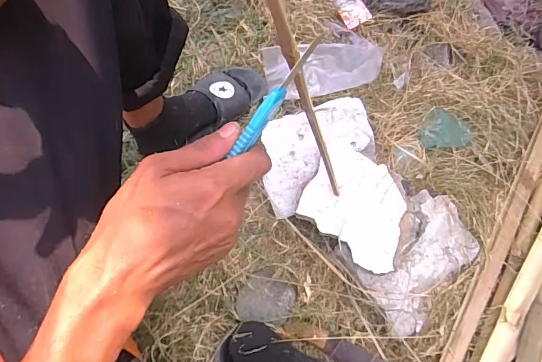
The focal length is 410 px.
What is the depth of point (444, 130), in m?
0.735
